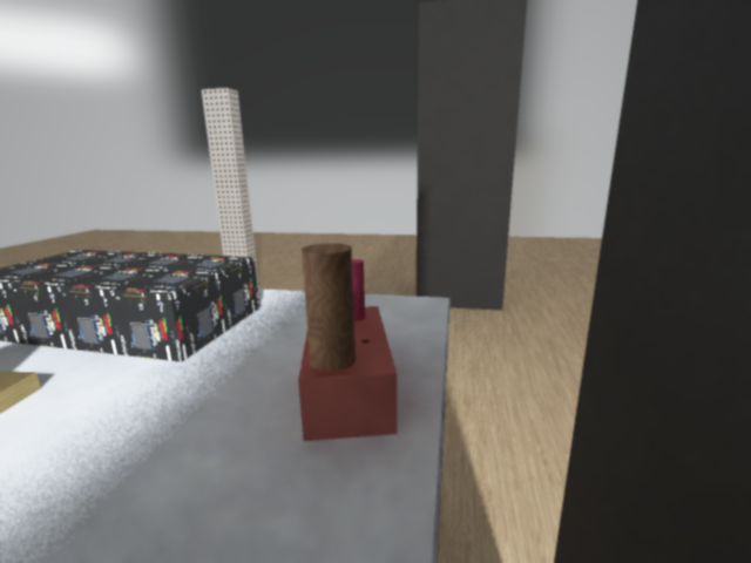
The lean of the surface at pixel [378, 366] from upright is 90°.
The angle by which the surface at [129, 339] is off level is 90°.
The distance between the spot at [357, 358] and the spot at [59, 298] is 278 mm.
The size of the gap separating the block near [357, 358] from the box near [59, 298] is 101 mm.
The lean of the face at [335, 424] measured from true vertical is 0°.
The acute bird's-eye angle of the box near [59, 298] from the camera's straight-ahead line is 76°.
